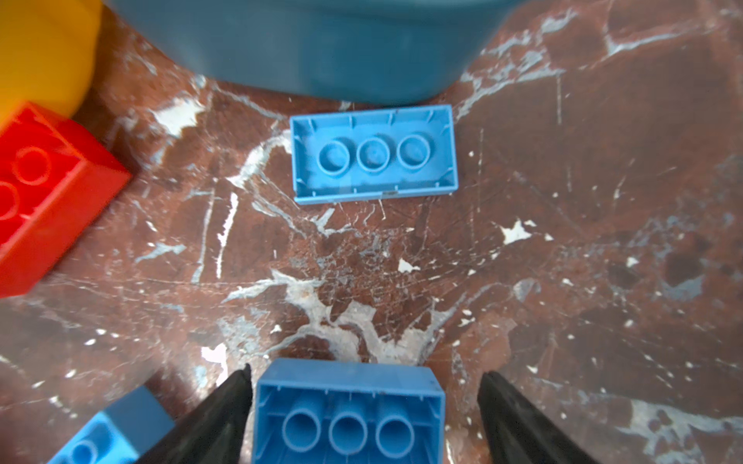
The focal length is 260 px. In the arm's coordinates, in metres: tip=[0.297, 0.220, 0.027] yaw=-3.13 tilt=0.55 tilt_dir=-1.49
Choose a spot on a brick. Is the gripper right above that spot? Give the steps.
Brick: at (349, 414)
Spot straight below the gripper: (358, 383)
Offset right in the image: about -0.002 m
Offset up in the image: about -0.007 m
Image right, in the arm's axes = (cos(yaw), sin(yaw)) = (cos(-3.13), sin(-3.13)) = (-1.000, -0.012)
Image up, in the arm's axes = (-sin(yaw), cos(yaw)) = (0.012, -1.000)
Move = offset right * image right + offset up * image up = -0.002 * (-1.000, -0.012) + (-0.007) * (0.012, -1.000) = (0.002, 0.007) m
New position = tip + move = (0.297, 0.220) + (0.002, 0.007) = (0.299, 0.227) m
Distance to move = sqrt(0.002^2 + 0.007^2) = 0.007 m
Lined up (within 0.02 m)? 0.007 < 0.02, so yes
